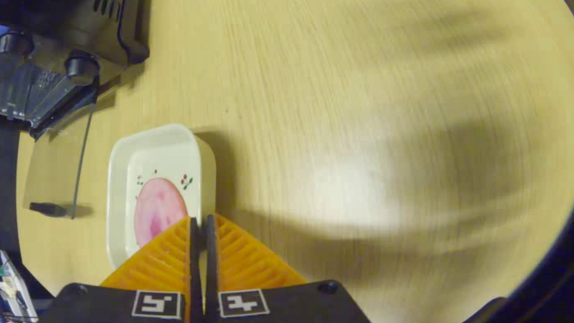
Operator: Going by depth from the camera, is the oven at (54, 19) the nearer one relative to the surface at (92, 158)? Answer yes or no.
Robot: yes
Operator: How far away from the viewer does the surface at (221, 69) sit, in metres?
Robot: 0.199 metres
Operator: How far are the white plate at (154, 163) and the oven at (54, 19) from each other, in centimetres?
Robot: 17.6 centimetres
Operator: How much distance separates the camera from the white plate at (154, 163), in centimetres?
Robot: 18.5 centimetres
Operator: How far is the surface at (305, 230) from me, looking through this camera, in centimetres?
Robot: 16.3 centimetres
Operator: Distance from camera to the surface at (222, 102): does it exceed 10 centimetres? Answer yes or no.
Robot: yes
